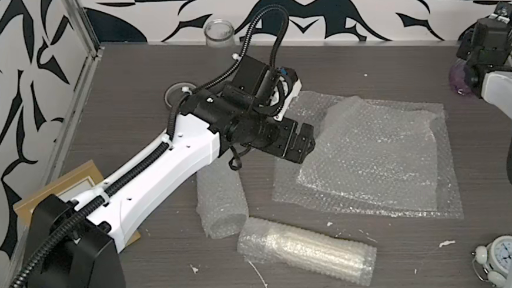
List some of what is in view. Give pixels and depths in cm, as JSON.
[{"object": "front bubble-wrapped cylinder", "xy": [267, 243], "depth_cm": 83.2}, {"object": "white alarm clock", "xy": [485, 257], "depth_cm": 83.3}]
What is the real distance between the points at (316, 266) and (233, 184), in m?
0.22
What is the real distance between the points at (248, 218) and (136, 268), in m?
0.24
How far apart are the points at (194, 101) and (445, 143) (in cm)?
64.1
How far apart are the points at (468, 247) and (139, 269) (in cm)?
64.6
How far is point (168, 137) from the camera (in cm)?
51.6
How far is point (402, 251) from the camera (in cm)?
88.1
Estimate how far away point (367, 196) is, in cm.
94.0
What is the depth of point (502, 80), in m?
0.77
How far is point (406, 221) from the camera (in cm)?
91.5
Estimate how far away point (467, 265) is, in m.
0.85
